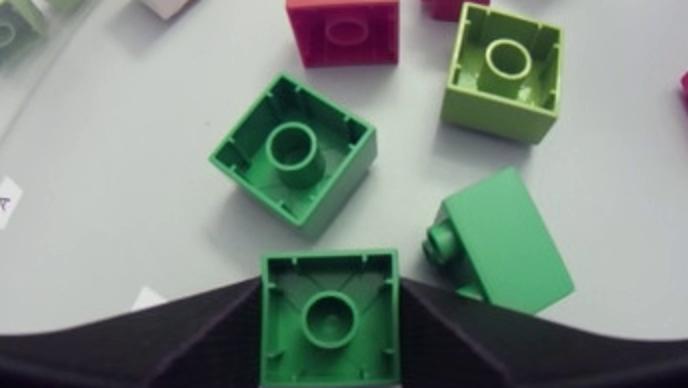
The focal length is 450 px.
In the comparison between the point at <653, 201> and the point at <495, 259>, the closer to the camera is the point at <495, 259>.
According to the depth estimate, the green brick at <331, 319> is 4.0 inches from the camera.
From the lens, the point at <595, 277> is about 4.6 inches away.
